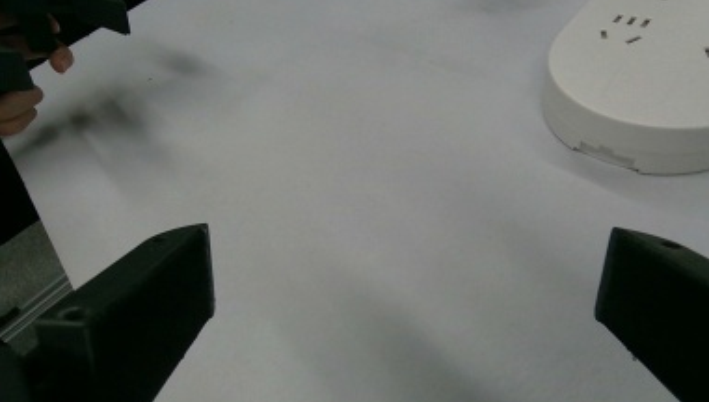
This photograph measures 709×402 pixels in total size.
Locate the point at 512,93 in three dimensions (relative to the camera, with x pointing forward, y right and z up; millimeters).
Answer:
(233, 92, 62)

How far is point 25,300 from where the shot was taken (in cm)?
117.3

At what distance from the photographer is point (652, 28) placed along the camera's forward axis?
0.191 metres

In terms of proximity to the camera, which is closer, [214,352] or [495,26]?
[214,352]

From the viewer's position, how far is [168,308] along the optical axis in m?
0.074

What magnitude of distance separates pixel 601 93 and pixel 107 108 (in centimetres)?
38.2

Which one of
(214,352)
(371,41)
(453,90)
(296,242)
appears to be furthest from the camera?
(371,41)

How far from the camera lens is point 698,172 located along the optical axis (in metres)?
0.173

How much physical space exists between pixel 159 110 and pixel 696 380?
362 mm

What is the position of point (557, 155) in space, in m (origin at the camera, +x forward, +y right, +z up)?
(0.200, 0.101, 0.023)

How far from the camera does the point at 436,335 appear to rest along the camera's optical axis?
16.5cm

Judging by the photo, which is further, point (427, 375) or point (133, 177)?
point (133, 177)

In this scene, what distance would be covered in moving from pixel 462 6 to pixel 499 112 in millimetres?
119

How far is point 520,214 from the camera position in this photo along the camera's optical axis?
18.6 cm

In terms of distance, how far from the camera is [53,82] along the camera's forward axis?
0.430 m

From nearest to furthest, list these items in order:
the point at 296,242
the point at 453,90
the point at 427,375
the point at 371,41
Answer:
the point at 427,375 → the point at 296,242 → the point at 453,90 → the point at 371,41

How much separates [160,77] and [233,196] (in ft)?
0.625

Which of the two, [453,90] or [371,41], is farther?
[371,41]

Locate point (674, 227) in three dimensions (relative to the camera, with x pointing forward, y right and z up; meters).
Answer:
(0.162, 0.132, -0.011)

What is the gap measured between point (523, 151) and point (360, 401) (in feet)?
0.470

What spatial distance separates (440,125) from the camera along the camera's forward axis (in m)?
0.234

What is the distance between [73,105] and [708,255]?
1.572 ft

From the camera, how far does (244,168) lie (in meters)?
0.262
